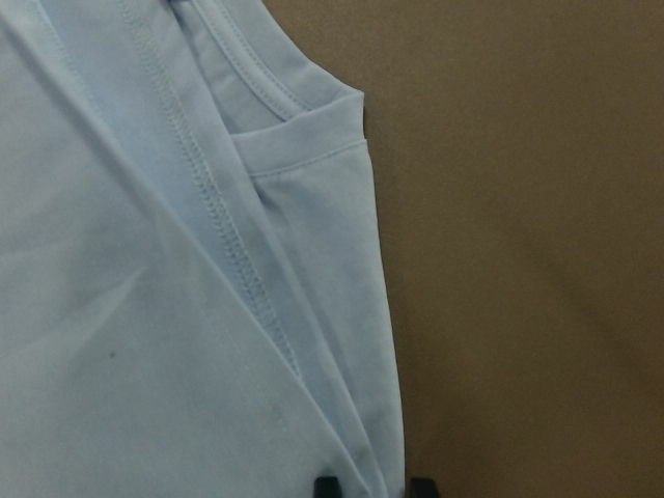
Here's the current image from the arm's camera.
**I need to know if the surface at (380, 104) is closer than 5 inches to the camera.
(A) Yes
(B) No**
B

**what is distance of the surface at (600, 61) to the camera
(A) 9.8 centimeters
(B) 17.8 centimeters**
B

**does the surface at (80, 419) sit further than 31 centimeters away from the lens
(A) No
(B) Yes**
A

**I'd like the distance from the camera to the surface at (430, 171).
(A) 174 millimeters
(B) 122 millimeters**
A

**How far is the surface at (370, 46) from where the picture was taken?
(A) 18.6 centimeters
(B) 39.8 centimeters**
A

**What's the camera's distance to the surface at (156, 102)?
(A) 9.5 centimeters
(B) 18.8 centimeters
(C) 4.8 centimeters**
B

